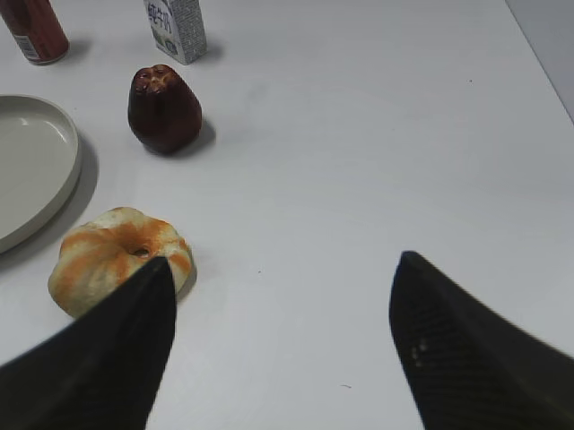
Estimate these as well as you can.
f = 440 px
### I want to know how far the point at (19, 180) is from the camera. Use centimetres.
44.4 centimetres

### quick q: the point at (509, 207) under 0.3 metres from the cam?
No

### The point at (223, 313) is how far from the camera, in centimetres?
35.9 centimetres

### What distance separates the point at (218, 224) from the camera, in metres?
0.411 metres

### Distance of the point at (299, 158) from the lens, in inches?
18.0 inches

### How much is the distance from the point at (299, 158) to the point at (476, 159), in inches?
7.0 inches

